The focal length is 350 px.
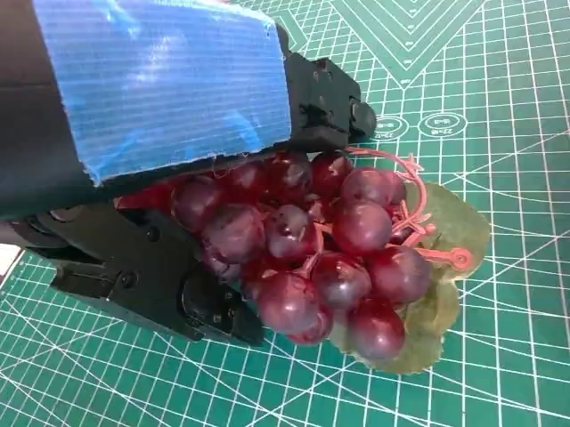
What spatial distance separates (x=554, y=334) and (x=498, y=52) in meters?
0.15

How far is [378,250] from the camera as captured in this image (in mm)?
104

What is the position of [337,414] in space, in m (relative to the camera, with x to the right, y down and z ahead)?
(0.018, 0.065, 0.113)

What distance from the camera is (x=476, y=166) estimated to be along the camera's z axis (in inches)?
5.75

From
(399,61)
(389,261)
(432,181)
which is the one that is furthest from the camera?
(399,61)

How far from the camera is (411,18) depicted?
222 mm

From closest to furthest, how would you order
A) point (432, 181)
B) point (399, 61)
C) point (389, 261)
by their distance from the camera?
point (389, 261) → point (432, 181) → point (399, 61)

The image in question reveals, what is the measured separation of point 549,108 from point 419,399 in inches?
5.31

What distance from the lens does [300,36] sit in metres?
0.25

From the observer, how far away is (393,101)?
0.18 m

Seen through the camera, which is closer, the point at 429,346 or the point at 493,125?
the point at 429,346

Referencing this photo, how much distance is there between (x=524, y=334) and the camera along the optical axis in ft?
0.35

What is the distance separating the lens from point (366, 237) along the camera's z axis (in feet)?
0.33

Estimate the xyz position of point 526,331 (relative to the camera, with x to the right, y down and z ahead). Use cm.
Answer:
(7.5, 3.6, 10.7)

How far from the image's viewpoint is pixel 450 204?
0.12 meters

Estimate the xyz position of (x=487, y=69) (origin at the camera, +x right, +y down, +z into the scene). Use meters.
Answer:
(0.104, -0.074, 0.176)

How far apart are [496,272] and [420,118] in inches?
3.36

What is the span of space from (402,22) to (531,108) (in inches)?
4.28

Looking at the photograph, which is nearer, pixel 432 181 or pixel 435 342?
pixel 435 342

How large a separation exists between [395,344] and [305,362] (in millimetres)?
41

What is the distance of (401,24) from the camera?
0.22 m

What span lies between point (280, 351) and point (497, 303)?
0.252ft

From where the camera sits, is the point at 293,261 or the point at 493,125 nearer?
the point at 293,261
